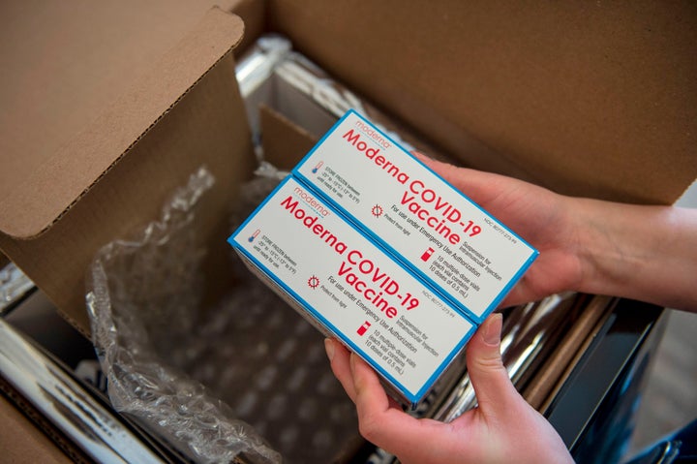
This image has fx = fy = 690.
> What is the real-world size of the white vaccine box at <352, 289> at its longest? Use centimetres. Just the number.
14
